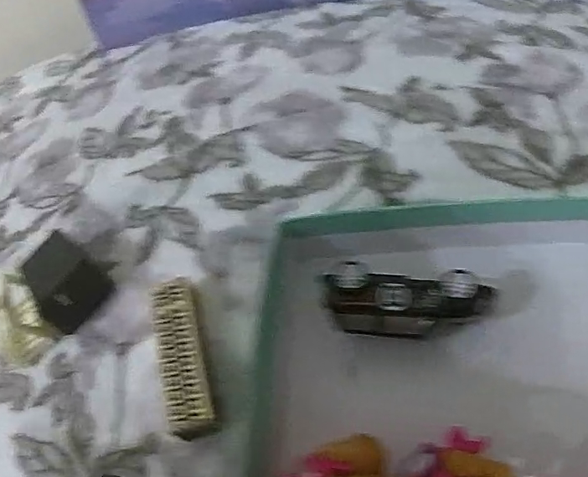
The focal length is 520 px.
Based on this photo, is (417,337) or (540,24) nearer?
(417,337)

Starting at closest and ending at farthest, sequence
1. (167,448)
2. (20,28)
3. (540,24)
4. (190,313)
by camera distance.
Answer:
(167,448) < (190,313) < (540,24) < (20,28)

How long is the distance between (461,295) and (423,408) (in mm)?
51

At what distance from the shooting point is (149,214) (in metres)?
0.315

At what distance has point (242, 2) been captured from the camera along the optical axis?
0.431 metres

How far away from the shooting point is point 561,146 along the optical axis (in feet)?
0.875

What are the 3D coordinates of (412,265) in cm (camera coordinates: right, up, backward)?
(5.6, -1.2, -24.1)

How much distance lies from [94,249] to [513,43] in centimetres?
31.9

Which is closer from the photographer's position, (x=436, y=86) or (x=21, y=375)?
(x=21, y=375)

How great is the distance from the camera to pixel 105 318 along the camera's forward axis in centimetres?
27.7

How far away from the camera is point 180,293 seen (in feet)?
0.835

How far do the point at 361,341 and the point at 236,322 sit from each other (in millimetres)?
65

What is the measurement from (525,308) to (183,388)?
0.523 feet

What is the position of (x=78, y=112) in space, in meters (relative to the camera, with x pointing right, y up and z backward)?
(-0.190, 0.119, -0.423)

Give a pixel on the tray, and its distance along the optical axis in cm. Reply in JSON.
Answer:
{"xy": [259, 419], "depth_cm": 19.6}

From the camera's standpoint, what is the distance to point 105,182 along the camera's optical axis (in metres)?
0.348

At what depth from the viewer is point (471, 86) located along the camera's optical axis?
1.023ft

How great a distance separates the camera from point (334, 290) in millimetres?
211
